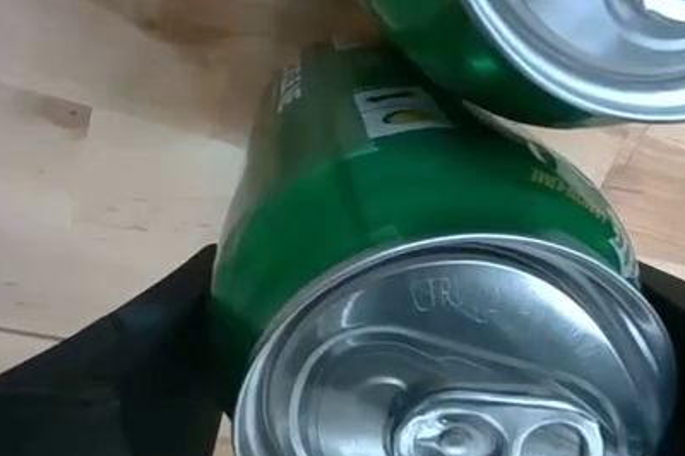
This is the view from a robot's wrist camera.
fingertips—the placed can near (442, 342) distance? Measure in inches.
1.6

